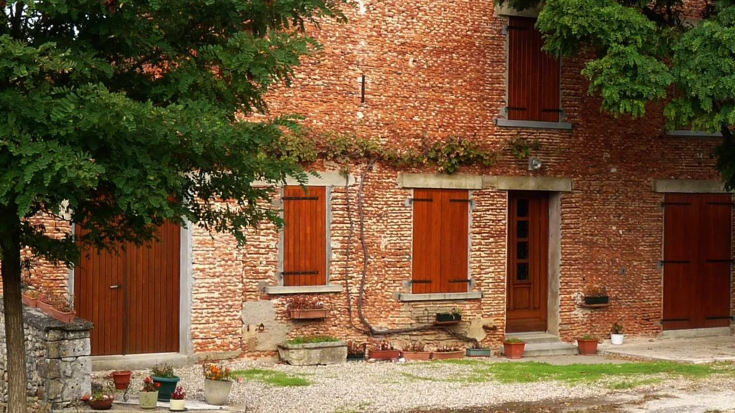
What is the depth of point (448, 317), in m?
15.164
